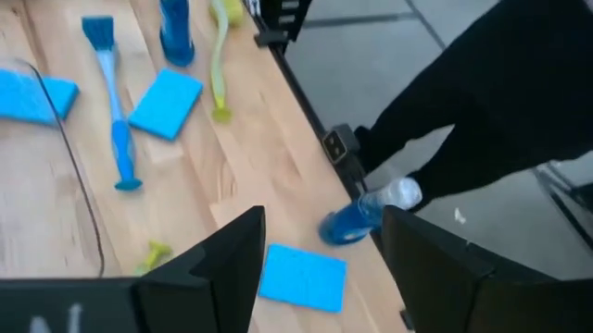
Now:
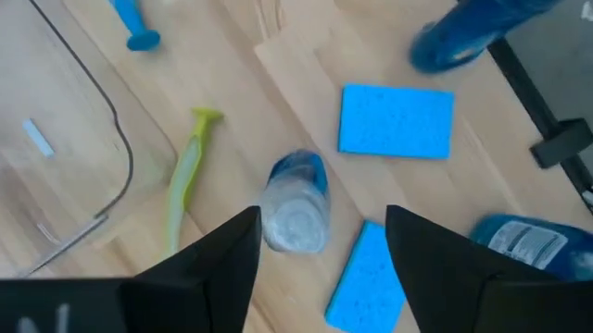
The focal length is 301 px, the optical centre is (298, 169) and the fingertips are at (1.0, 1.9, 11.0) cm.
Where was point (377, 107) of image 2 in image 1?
[292, 265]
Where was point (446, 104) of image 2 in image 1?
[340, 269]
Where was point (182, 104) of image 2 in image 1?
[141, 236]
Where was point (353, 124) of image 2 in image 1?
[273, 275]
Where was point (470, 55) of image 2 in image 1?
[356, 237]
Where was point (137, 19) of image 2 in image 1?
[129, 170]
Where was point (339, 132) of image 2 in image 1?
[262, 280]
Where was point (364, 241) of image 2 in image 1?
out of view
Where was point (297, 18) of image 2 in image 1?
[245, 191]
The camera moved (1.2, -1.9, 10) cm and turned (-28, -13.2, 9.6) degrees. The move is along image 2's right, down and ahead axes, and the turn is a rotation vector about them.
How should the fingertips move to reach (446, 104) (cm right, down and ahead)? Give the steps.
In image 1: (340, 269)
Lens distortion: small
With the camera's turn undone = (340, 269) rotated by (28, 13.2, -9.6) degrees = (417, 105)
Disparity in x = 417 - 446 = -29 px
Pixels from centre = 417 - 298 = 119 px
Depth = (focal length × move right - pixels from centre × move ahead) / disparity = (301 × 1.2 - 119 × 10) / (-29) = (361.2 - 1190) / (-29) = -828.8 / (-29) = 28.6 cm
Right of the camera = (x - centre x) × depth / focal length = (446 - 298) × 28.6 / 301 = 14.1 cm
Down from the camera = (y - centre y) × depth / focal length = (104 - 169) × 28.6 / 301 = -6.2 cm
Offset = (right, down, depth) - fingertips = (14.1, -6.2, 28.6) - (1.0, 1.9, 11.0) = (13.1, -8.1, 17.6) cm
Is that point where the fingertips would close? no
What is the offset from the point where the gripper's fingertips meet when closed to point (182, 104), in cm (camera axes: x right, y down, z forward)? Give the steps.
In image 1: (141, 236)
Lens distortion: small
With the camera's turn undone = (141, 236) rotated by (28, 13.2, -9.6) degrees = (222, 104)
Disparity in x = 222 - 182 = 40 px
Pixels from centre = 222 - 298 = -76 px
Depth = (focal length × move right - pixels from centre × move ahead) / disparity = (301 × 1.2 - (-76) × 10) / 40 = (361.2 - (-760)) / 40 = 1121.2 / 40 = 28.0 cm
Right of the camera = (x - centre x) × depth / focal length = (182 - 298) × 28.0 / 301 = -10.8 cm
Down from the camera = (y - centre y) × depth / focal length = (104 - 169) × 28.0 / 301 = -6.0 cm
Offset = (right, down, depth) - fingertips = (-10.8, -6.0, 28.0) - (1.0, 1.9, 11.0) = (-11.8, -7.9, 17.0) cm
Is that point where the fingertips would close? no
